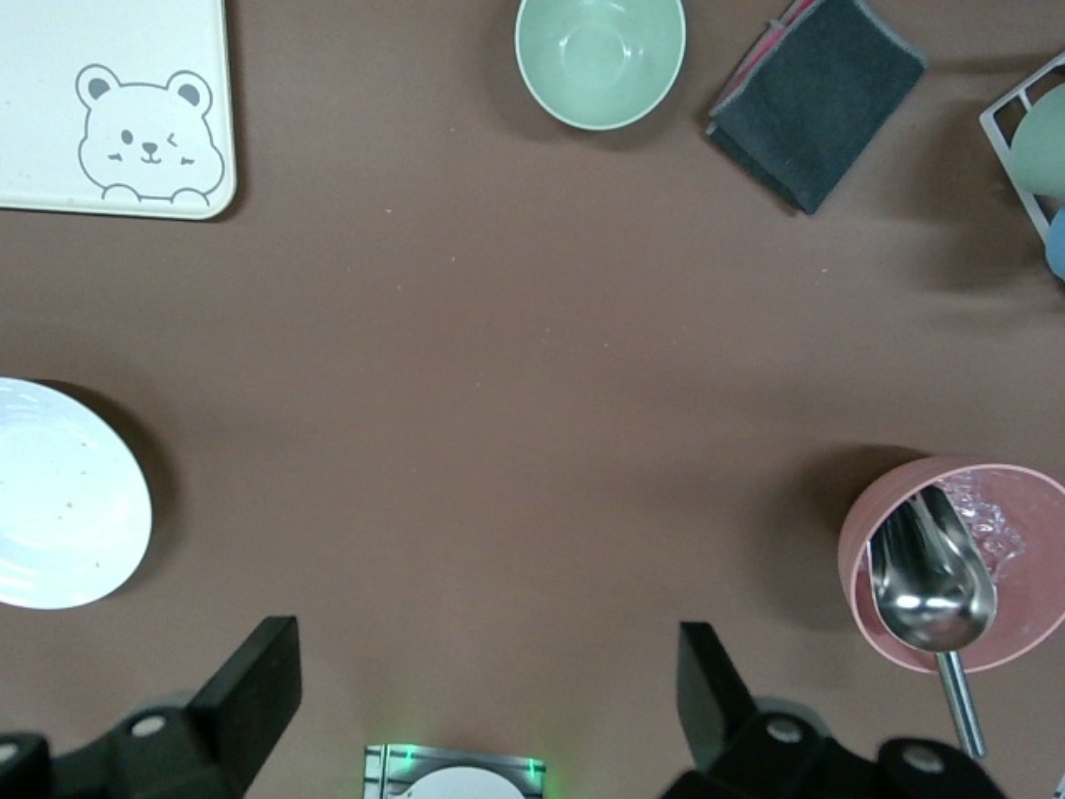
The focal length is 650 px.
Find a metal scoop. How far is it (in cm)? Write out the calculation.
Position in the image: (934, 590)
Edge pixels: (911, 647), (996, 598)
Size in pixels = √((996 - 911)² + (647 - 598)²) = 98 px
Physical size ≈ 8.1 cm
Distance from the camera = focal length · physical size / size in pixels = 650 · 8.1 / 98 = 53.7 cm
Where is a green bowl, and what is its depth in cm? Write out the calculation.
Position in the image: (596, 59)
Edge pixels: (520, 64), (679, 64)
Size in pixels = 679 - 520 = 159 px
Physical size ≈ 11.6 cm
Distance from the camera = focal length · physical size / size in pixels = 650 · 11.6 / 159 = 47.4 cm
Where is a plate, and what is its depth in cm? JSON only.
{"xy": [75, 503], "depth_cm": 60.1}
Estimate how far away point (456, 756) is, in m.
0.696
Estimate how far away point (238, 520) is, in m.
0.613
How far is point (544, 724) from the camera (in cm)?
68.4
